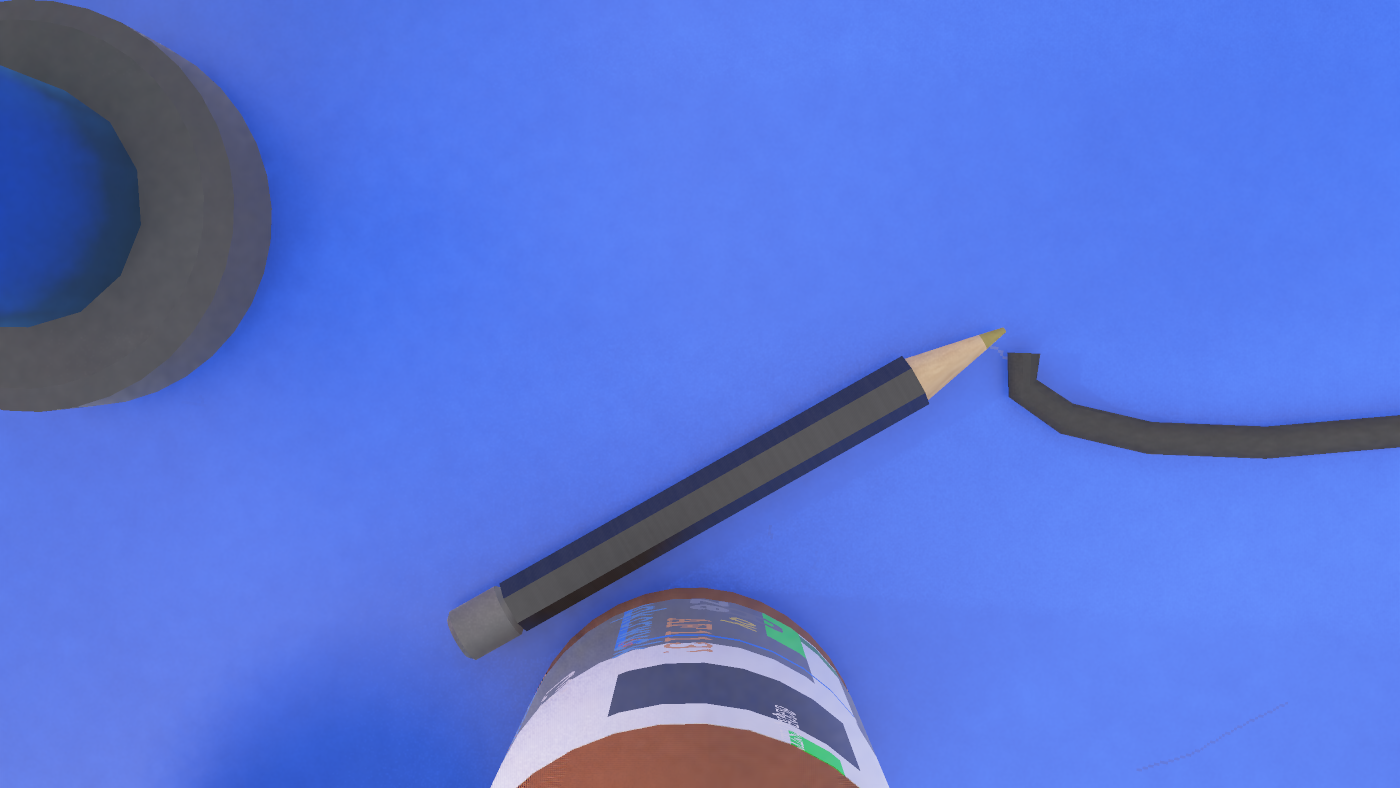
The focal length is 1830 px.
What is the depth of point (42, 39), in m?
0.303
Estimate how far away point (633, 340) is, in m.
0.340
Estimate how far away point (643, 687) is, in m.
0.246
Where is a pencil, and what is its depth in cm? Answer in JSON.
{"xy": [709, 496], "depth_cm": 33.1}
